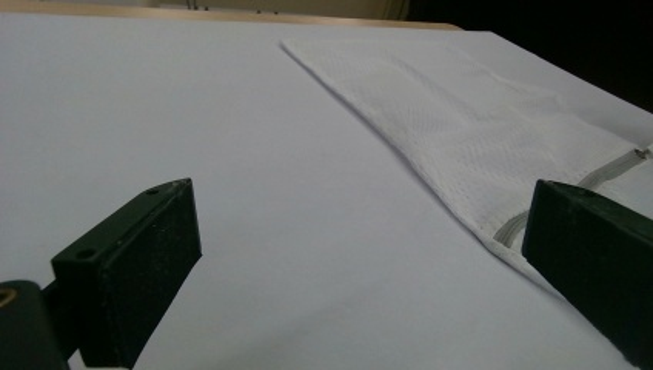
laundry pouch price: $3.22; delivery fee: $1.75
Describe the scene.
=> A piece of fabric with a zip lies on the right side of a plain, pale surface. Two gripper fingers reach in from the lower left and lower right. The background at the top right is very dark.
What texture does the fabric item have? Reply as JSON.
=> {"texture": "fine mesh"}
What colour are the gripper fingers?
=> The gripper fingers are black.
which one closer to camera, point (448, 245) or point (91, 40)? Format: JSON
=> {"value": "point (448, 245)"}
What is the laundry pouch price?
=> $3.22
